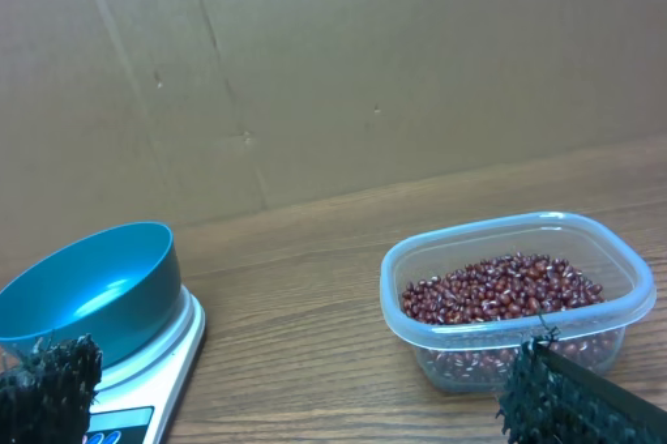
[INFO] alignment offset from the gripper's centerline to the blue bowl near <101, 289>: Left: 0.222 m and down: 0.194 m.
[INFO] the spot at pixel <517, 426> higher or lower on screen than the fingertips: Lower.
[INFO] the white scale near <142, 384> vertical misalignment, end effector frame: Down: 0.206 m.
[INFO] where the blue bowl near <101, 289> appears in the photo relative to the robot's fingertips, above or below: Above.
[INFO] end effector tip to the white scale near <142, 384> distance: 0.308 m.
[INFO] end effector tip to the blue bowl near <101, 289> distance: 0.418 m.
